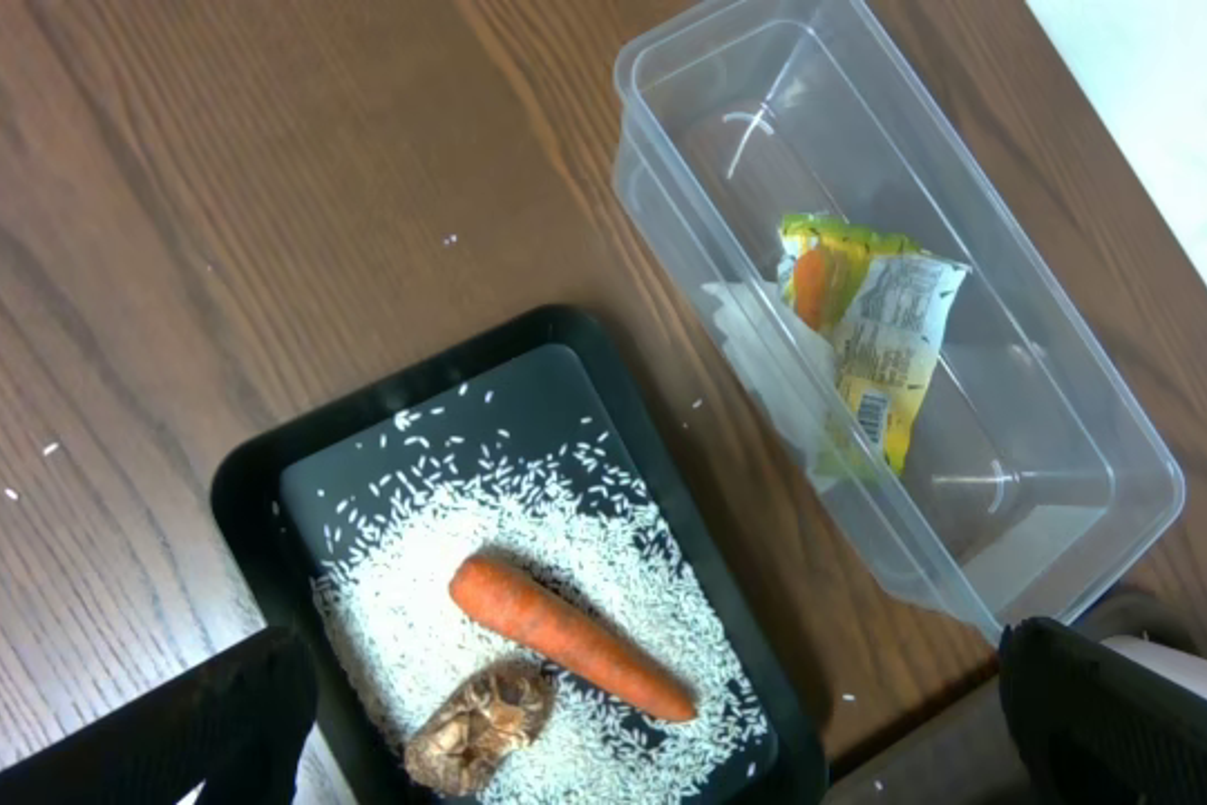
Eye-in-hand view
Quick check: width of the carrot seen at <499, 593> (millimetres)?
I'd put it at 25 millimetres.
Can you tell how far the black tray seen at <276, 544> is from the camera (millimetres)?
Approximately 337 millimetres.
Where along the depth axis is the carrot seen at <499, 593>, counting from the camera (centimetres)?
It's 33.2 centimetres away.
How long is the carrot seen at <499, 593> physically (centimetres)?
I make the carrot seen at <499, 593> about 12.9 centimetres.
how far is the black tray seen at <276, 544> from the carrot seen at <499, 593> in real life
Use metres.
Around 0.108 metres.
